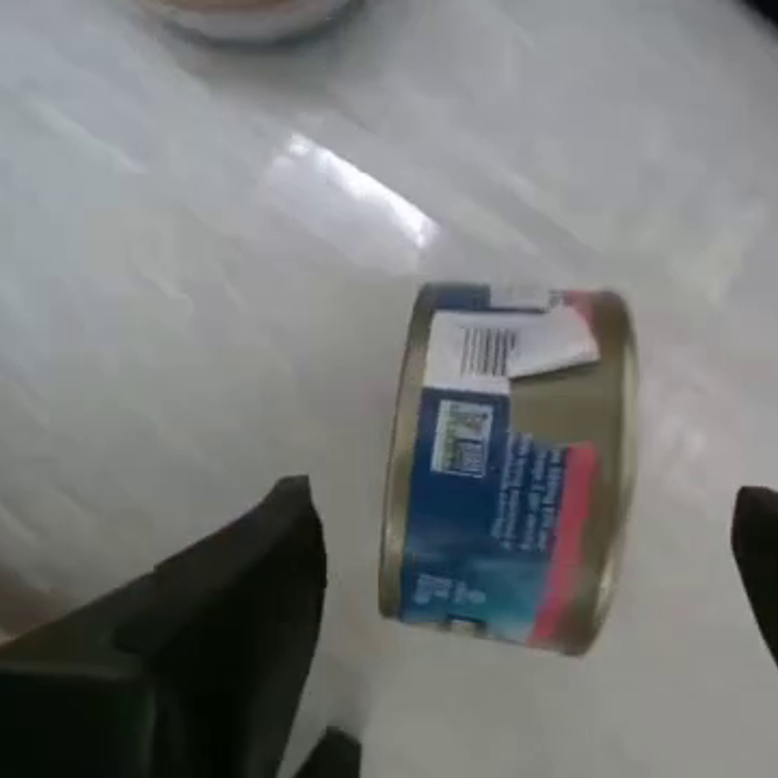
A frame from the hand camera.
Would the gripper miss the gold-lidded tin at (567, 407) by more than 32 mm if it went straight ahead? Answer: no
Hey, is the silver-lidded tin at (511, 461) more than 20 mm away from the gripper's fingertips if you measure in a straight line? Answer: no
